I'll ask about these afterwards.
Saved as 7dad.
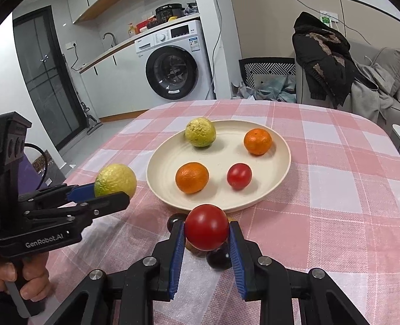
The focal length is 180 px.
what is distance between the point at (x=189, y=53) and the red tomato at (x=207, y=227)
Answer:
134.9cm.
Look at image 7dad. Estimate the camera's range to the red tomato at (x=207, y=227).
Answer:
10.3cm.
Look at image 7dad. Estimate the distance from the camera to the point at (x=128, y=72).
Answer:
155.2cm.
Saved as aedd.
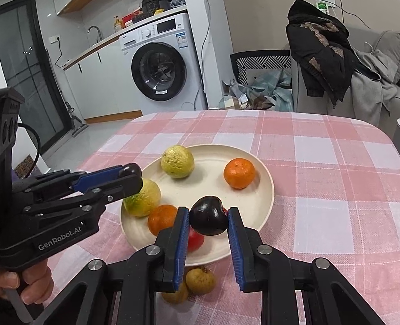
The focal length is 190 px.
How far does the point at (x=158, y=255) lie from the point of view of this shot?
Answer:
7.3cm.
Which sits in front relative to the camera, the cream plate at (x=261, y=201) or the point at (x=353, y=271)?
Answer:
The point at (x=353, y=271).
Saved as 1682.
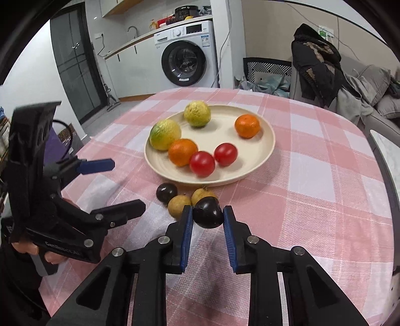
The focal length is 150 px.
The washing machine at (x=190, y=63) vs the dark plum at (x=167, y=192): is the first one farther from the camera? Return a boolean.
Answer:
True
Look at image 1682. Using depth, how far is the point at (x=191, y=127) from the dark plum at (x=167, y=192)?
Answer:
15.6cm.
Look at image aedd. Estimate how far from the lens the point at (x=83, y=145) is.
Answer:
171.3cm.
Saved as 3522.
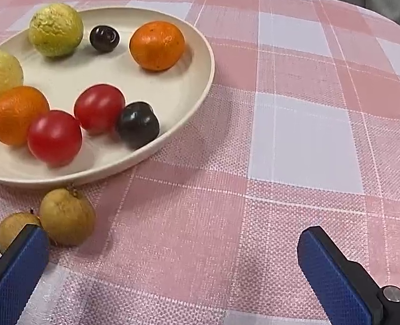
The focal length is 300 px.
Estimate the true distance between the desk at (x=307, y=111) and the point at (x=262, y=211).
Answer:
9.0cm.
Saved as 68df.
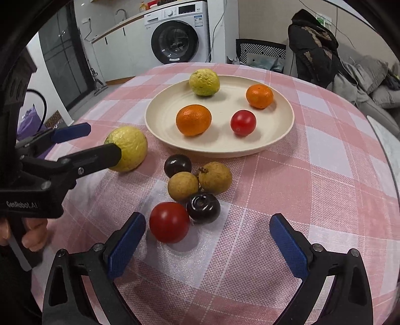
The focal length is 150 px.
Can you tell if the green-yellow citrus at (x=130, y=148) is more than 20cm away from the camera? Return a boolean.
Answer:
False
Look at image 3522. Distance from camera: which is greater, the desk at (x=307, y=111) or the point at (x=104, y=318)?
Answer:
The desk at (x=307, y=111).
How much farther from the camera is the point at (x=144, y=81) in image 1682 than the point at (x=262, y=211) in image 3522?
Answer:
138.9cm.
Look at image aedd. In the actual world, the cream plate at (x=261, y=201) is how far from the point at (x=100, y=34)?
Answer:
257.1cm.
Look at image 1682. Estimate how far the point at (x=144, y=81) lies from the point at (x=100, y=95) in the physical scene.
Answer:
85.2cm.
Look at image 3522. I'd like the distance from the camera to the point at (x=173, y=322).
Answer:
11.9cm.
